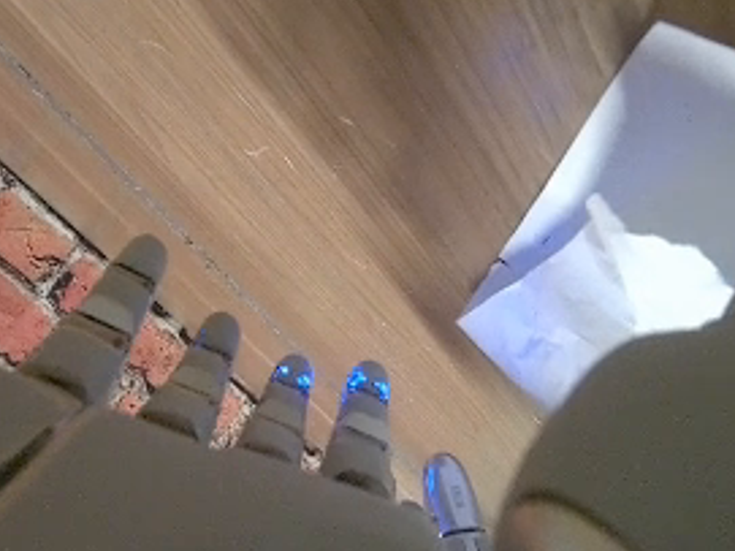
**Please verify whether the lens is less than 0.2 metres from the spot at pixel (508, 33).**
Yes

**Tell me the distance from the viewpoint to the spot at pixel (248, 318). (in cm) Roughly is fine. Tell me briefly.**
In this image, the depth of the spot at pixel (248, 318) is roughly 50 centimetres.

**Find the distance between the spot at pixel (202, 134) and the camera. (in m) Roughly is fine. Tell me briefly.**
The spot at pixel (202, 134) lies at roughly 0.29 metres from the camera.

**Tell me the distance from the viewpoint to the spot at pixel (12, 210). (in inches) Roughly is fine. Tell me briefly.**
Measured from the camera, the spot at pixel (12, 210) is 23 inches away.

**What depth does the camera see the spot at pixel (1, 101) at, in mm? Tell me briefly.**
In this image, the depth of the spot at pixel (1, 101) is roughly 423 millimetres.

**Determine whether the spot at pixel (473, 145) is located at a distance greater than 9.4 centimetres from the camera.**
Yes

